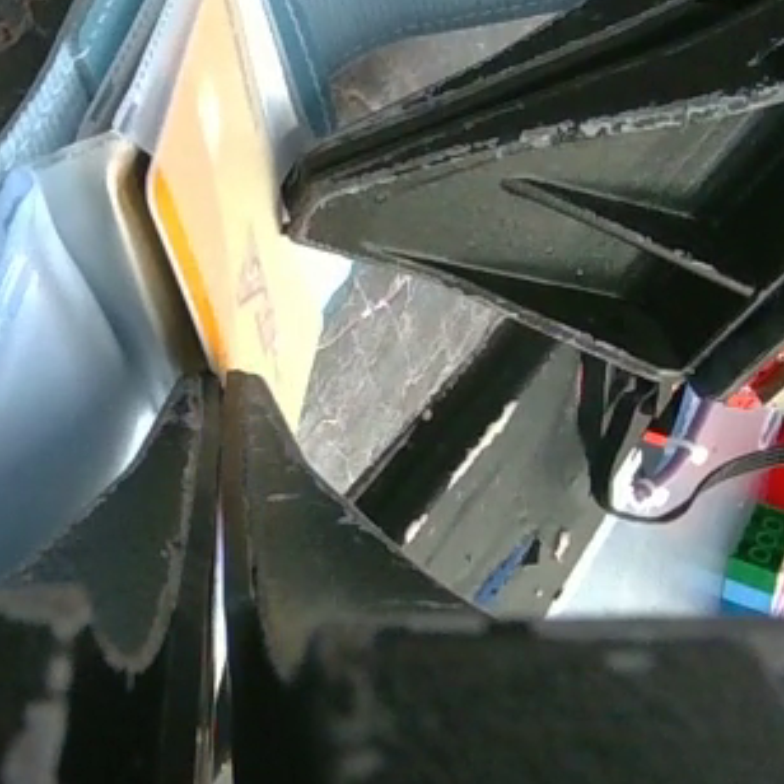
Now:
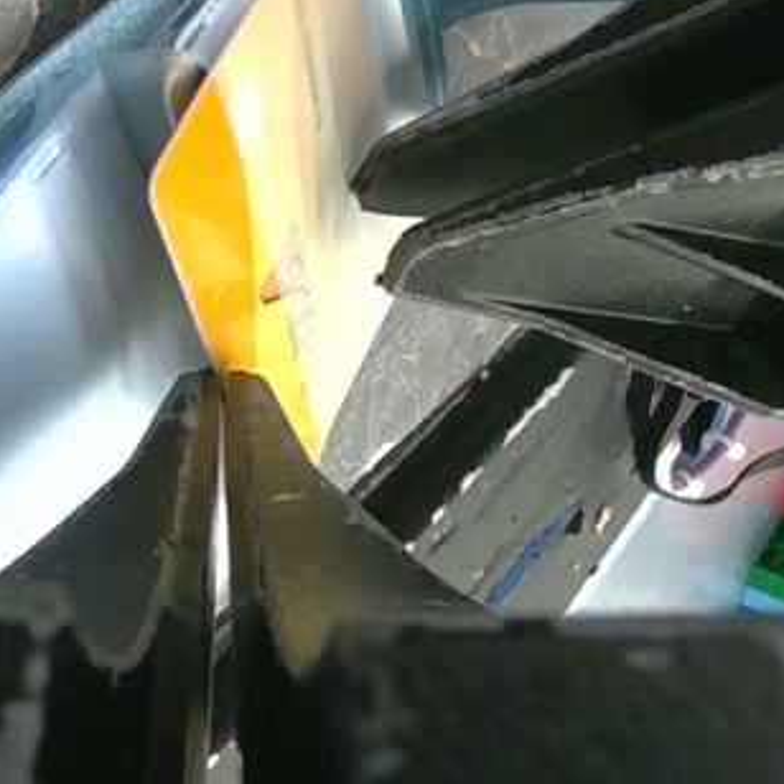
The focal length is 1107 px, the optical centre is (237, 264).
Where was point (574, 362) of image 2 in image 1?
[517, 394]
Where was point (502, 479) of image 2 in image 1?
[451, 522]
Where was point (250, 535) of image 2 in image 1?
on the gripper
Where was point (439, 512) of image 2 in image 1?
hidden
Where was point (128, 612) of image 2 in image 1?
on the gripper
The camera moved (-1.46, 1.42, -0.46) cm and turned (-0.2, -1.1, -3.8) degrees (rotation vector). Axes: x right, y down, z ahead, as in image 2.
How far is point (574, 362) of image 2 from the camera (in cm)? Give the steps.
In image 1: (517, 394)
Lens distortion: small
With the camera's turn undone = (517, 394) rotated by (0.2, 1.1, 3.8) degrees = (530, 410)
Shift in y = 410 − 362 = 48 px
Pixels from centre = 410 − 264 = 146 px
Depth = (focal length × move down − pixels from centre × move ahead) / shift = (1107 × 1.42 − 146 × (-0.46)) / 48 = (1571.94 − (-67.16)) / 48 = 1639.1 / 48 = 34.1 cm
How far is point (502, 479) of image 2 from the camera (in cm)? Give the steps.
In image 1: (451, 522)
Lens distortion: small
With the camera's turn undone = (451, 522) rotated by (0.2, 1.1, 3.8) degrees = (455, 533)
Shift in y = 533 − 479 = 54 px
Pixels from centre = 533 − 264 = 269 px
Depth = (focal length × move down − pixels from centre × move ahead) / shift = (1107 × 1.42 − 269 × (-0.46)) / 54 = (1571.94 − (-123.74)) / 54 = 1695.68 / 54 = 31.4 cm
